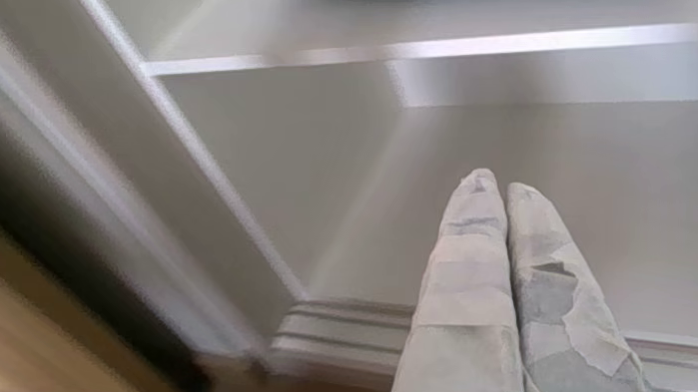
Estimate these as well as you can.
Is point (92,144) less than 350 mm from the camera? Answer: no
quick check: point (422,134) or point (289,349) closer to cam? Answer: point (289,349)
Point (50,338) and point (693,339): which one is nearer to the camera? Answer: point (693,339)
